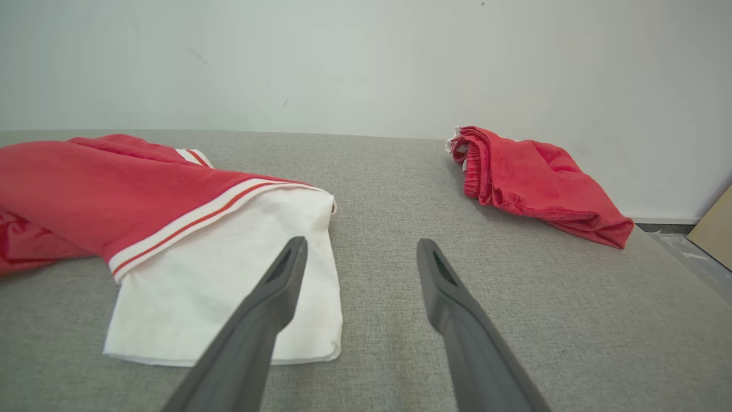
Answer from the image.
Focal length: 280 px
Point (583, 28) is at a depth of 52.5 centimeters.
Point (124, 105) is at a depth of 55.9 centimeters.
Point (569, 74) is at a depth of 57.1 centimeters.
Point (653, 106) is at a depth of 61.5 centimeters.
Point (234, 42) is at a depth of 50.5 centimeters.
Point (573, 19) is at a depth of 51.5 centimeters.
